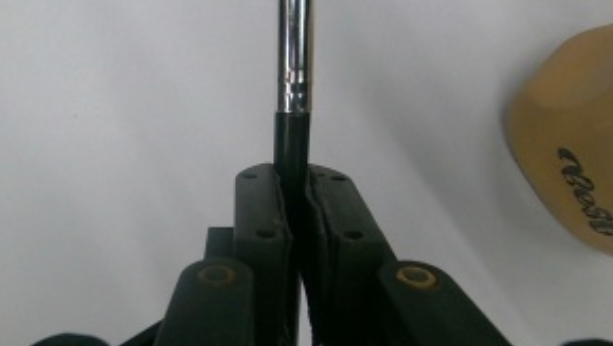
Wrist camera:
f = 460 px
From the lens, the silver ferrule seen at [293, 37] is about 8.5 cm away.
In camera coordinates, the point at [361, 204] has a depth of 9.0 cm.
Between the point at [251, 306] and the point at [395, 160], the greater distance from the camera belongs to the point at [395, 160].
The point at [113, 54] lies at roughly 17.5 cm from the camera.
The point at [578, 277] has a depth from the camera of 18.9 cm.
